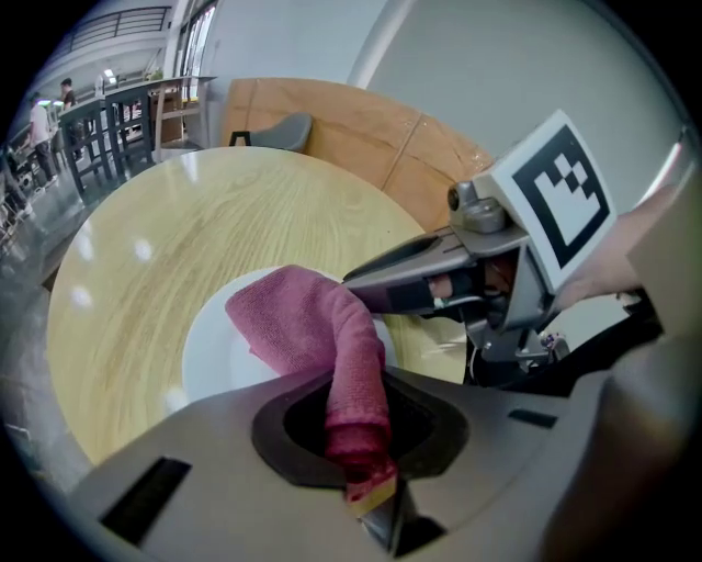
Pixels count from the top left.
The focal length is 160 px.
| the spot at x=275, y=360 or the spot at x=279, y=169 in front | The spot at x=275, y=360. |
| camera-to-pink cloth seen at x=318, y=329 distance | 5 inches. |
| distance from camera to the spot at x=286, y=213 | 8 inches. |
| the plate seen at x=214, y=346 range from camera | 4 inches. |
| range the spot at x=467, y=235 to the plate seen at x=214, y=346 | 7 inches. |
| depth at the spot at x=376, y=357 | 4 inches. |
